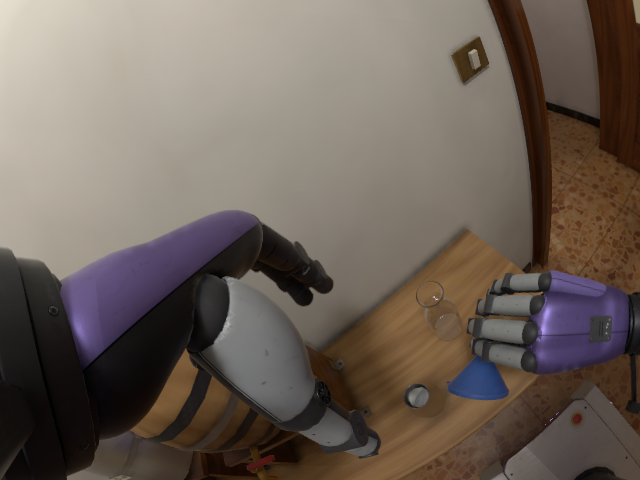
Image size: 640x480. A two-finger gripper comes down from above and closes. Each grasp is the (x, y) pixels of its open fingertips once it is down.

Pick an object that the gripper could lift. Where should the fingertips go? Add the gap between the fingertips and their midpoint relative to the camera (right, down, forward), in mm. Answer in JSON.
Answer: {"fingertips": [[423, 316], [449, 295]], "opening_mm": 70, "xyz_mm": [242, 137, 549]}

